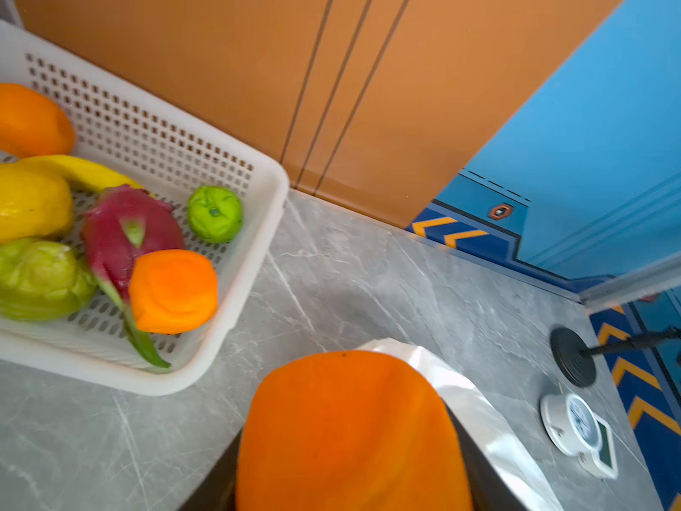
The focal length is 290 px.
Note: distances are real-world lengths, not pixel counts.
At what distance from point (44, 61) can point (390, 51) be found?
1.245ft

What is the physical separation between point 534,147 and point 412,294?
0.290 m

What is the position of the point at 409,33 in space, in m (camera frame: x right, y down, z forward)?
(0.079, -0.238, 0.320)

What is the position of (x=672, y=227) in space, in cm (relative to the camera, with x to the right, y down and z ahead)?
(66.2, -5.2, 53.7)

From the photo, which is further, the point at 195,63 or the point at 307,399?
the point at 195,63

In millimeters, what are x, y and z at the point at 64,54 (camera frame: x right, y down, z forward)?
(-292, -201, 315)

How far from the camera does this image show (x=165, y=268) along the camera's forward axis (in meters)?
0.253

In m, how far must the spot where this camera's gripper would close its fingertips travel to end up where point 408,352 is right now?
0.214

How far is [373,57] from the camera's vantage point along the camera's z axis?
13.50 inches

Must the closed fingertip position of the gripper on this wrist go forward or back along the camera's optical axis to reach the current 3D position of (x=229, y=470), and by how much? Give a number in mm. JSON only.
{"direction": "back", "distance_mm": 28}

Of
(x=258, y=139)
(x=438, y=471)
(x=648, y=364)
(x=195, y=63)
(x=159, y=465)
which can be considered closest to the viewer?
(x=438, y=471)

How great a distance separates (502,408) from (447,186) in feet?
1.188

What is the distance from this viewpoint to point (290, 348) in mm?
377

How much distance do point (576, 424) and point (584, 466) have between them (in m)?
0.078

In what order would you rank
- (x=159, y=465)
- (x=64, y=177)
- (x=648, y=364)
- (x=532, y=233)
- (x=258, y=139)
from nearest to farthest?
(x=159, y=465) < (x=64, y=177) < (x=258, y=139) < (x=532, y=233) < (x=648, y=364)

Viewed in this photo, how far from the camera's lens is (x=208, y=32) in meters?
0.340

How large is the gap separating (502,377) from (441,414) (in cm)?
52.2

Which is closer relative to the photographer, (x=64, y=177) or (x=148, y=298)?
(x=148, y=298)

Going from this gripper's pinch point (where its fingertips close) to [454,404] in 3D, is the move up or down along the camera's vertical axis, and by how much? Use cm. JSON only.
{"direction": "down", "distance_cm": 8.5}

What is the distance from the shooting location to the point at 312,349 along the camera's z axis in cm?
38.8

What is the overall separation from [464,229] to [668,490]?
644mm

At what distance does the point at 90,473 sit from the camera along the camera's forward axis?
26.3 cm

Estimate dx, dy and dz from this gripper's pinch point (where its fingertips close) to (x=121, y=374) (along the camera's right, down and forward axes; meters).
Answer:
(-0.162, 0.032, 0.123)

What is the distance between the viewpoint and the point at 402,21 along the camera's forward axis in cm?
31.1

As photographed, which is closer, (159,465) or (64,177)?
(159,465)

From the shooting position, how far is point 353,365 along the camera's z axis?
0.085m

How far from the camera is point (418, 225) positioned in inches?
23.11
